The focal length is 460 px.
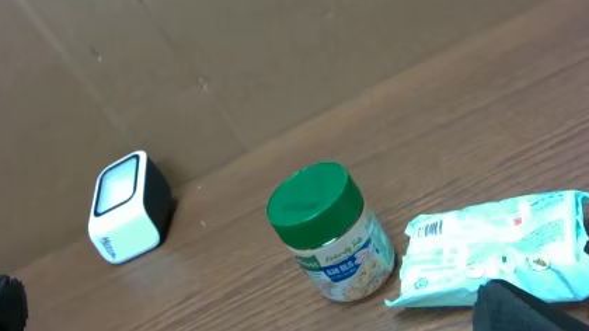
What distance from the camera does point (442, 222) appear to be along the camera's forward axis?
327mm

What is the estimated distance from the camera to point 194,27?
573 millimetres

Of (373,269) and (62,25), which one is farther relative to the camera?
(62,25)

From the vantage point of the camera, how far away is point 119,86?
61.4 cm

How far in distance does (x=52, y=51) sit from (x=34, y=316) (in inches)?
14.17

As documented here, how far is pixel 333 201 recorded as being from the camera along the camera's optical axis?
301 millimetres

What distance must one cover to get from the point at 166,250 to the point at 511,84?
0.423m

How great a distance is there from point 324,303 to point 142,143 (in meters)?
0.419

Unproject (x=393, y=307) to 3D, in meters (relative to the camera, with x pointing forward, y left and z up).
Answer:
(0.321, -0.066, -0.096)

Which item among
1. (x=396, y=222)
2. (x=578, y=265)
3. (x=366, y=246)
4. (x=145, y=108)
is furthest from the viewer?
(x=145, y=108)

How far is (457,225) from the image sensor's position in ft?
1.038

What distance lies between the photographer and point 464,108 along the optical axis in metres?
0.465

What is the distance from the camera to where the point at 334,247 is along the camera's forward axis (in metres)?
0.312

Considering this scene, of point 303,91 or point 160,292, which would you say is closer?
point 160,292

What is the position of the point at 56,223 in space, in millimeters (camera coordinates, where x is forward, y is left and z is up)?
(745, 401, -98)

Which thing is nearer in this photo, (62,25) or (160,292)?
(160,292)

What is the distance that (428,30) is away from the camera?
581 millimetres

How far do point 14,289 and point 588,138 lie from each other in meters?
0.383

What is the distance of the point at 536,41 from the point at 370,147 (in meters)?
0.209

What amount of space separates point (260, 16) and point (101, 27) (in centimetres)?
21.0

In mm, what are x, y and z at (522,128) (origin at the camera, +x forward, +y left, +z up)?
(398, -192, 32)

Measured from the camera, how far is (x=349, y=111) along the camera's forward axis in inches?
23.31

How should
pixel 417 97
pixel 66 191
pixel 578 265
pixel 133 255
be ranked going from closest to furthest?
1. pixel 578 265
2. pixel 417 97
3. pixel 133 255
4. pixel 66 191
